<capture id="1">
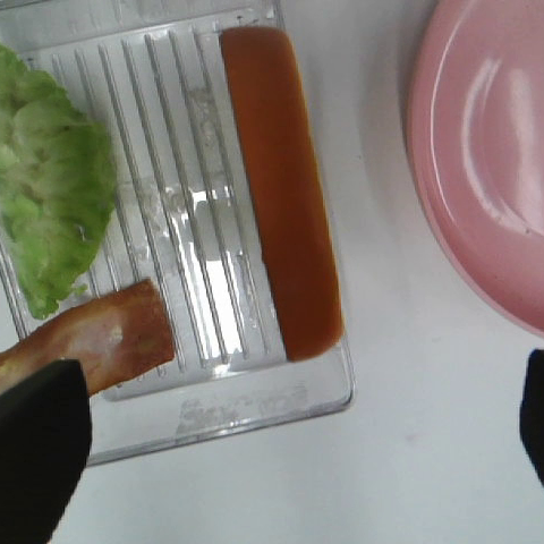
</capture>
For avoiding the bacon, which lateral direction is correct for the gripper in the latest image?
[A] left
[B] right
B
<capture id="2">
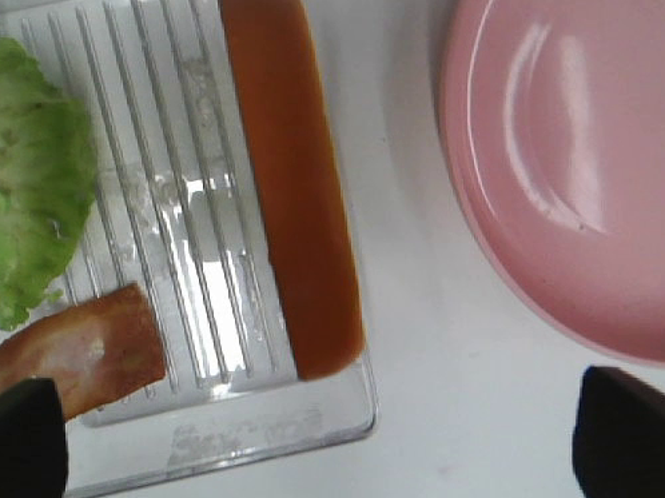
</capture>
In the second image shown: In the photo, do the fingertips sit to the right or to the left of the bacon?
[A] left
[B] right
B
